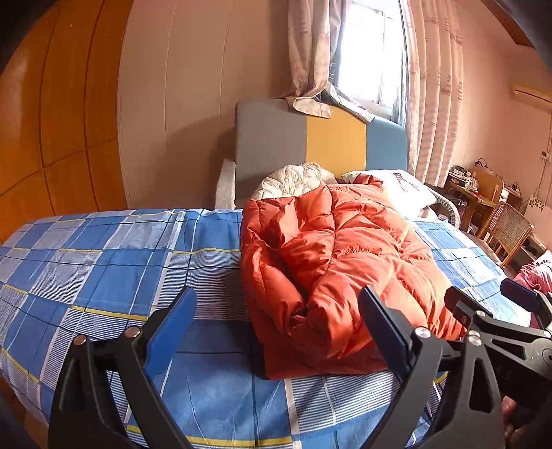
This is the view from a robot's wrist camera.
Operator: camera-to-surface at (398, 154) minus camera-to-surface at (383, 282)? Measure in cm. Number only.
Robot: 100.9
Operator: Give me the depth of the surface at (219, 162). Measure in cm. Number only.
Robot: 136.8
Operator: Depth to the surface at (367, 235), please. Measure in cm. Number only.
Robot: 21.1
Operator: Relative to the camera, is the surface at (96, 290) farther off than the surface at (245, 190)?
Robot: no
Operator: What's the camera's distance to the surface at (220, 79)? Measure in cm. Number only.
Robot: 108.9
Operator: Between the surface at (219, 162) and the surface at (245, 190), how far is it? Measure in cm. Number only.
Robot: 43.9
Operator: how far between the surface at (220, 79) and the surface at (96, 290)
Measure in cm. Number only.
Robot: 136.9
